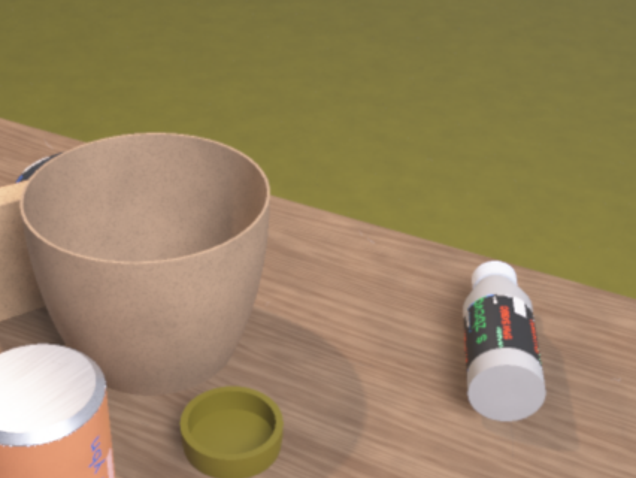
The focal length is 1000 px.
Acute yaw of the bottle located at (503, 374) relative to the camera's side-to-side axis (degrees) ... 85
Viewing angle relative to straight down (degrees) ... 56
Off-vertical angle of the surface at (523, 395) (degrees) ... 0
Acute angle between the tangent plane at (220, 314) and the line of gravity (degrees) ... 9
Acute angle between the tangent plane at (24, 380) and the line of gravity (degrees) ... 90
